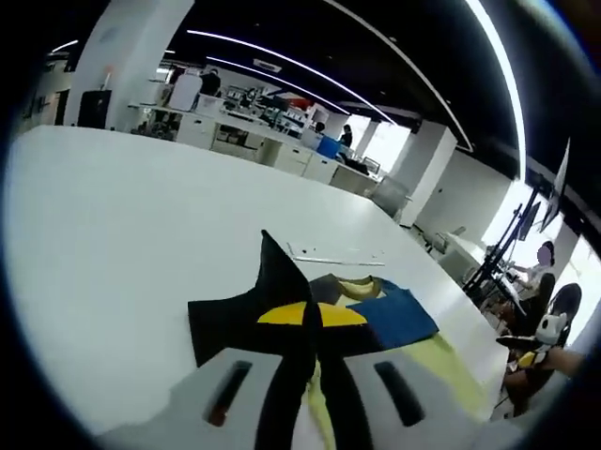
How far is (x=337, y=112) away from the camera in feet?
21.083

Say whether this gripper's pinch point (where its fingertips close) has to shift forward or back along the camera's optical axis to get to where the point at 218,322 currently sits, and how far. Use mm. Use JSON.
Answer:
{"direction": "forward", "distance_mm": 69}

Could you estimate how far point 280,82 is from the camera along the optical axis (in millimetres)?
5528

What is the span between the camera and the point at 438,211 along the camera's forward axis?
4425 mm

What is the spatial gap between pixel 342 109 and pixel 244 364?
749.0 centimetres

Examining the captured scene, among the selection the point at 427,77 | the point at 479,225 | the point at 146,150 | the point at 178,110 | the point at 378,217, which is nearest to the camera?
the point at 146,150

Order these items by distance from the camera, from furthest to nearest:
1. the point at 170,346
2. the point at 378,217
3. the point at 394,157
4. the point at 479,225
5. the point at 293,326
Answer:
the point at 394,157 → the point at 479,225 → the point at 378,217 → the point at 170,346 → the point at 293,326

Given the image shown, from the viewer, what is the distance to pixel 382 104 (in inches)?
189.05

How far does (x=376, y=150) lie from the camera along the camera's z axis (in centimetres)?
581.4

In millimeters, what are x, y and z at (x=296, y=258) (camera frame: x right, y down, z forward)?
(-28, 76, 393)

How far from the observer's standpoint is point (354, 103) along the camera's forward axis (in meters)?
5.961

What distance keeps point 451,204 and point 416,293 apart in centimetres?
497.6

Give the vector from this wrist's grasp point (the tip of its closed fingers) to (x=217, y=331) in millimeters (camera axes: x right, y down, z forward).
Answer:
(-104, 77, 59)

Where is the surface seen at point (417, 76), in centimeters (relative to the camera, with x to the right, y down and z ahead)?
(184.9, -248.1, 235.5)

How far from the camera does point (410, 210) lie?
4213mm

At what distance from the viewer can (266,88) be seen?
5.592 meters

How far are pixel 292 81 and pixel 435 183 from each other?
5345 millimetres

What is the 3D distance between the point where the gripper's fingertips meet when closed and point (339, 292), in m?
0.246

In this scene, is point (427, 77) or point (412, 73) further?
point (412, 73)

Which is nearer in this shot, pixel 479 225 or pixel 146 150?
pixel 146 150

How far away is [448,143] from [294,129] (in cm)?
436.1

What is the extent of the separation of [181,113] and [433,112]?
15.322 ft

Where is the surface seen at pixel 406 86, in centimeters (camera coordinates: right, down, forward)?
(194.6, -270.9, 298.7)

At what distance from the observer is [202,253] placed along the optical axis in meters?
0.288

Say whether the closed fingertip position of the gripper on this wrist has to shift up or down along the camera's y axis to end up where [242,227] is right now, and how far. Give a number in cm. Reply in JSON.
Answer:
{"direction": "up", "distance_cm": 3.6}

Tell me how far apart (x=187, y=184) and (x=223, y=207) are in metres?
0.136

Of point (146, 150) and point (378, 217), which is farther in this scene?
point (378, 217)
